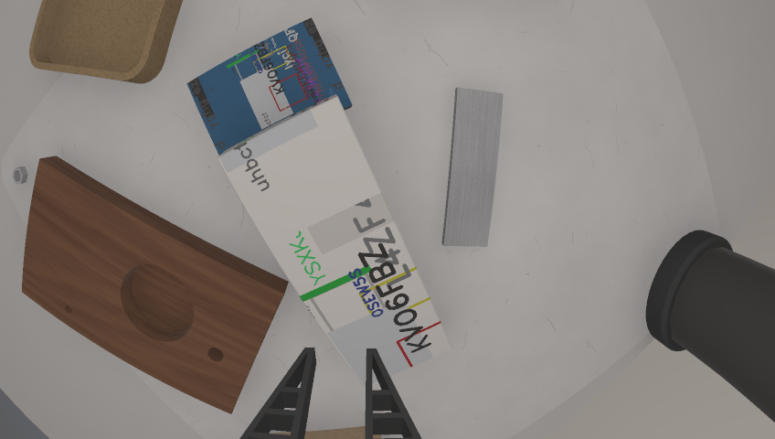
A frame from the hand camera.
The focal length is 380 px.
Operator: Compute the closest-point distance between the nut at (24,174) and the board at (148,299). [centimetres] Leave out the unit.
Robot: 2.0
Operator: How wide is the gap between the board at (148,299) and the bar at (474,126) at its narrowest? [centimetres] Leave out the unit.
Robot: 7.9
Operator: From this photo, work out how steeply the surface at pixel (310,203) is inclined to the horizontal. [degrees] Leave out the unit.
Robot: 9
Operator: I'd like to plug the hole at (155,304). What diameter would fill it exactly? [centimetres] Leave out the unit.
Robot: 4.4
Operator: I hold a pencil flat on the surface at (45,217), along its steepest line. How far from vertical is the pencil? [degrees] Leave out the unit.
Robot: 90
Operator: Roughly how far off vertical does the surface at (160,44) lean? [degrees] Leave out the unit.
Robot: 0
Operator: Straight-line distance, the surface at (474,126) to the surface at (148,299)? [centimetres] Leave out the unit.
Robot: 19.2
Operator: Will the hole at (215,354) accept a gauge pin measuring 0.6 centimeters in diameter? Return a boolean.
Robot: True
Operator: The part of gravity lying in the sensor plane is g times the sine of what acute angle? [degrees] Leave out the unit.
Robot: 15
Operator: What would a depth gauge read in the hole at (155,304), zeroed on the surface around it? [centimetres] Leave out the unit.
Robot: 1.3
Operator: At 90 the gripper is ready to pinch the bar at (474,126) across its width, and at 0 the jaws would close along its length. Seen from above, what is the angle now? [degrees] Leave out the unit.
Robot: 87
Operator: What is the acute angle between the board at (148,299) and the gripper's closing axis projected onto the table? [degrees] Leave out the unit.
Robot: 27
